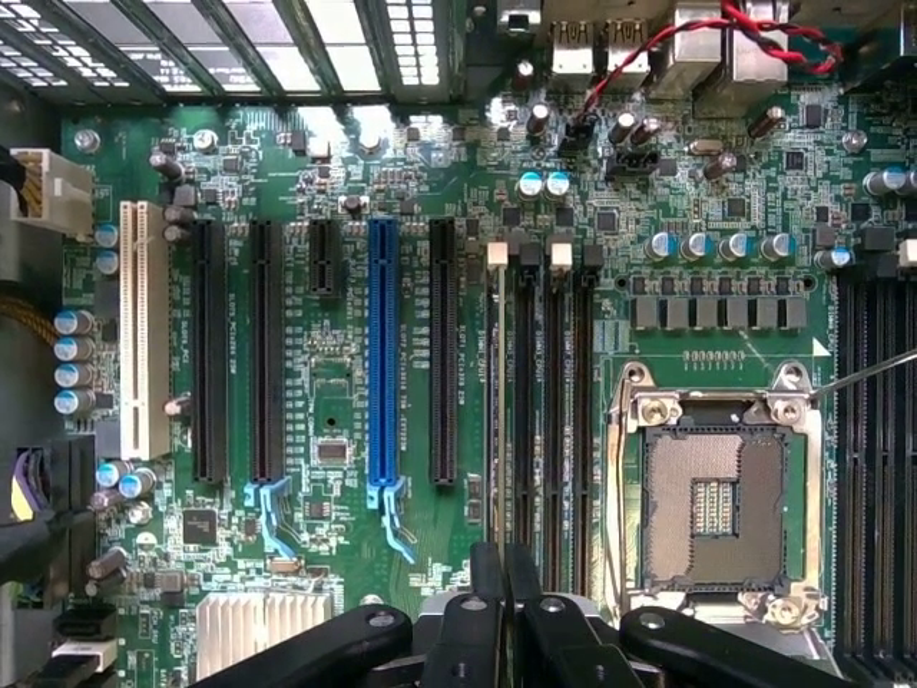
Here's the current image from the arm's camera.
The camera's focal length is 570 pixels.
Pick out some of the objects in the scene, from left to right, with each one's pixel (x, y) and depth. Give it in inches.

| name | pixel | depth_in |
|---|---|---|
| white power connector | [58, 194] | 7.0 |
| white expansion slot | [143, 267] | 7.3 |
| black expansion slot | [208, 333] | 7.6 |
| silver heatsink | [232, 628] | 7.6 |
| black expansion slot | [265, 238] | 7.5 |
| black expansion slot | [325, 252] | 7.6 |
| blue expansion slot | [384, 483] | 7.5 |
| black expansion slot | [443, 270] | 7.6 |
| green computer motherboard | [444, 331] | 7.7 |
| black memory slot | [492, 291] | 7.8 |
| black expansion slot | [523, 374] | 7.8 |
| black memory slot | [555, 288] | 7.6 |
| black memory slot | [583, 294] | 7.7 |
| black expansion slot | [876, 602] | 7.7 |
| black memory slot | [880, 440] | 7.7 |
| black memory slot | [906, 430] | 7.7 |

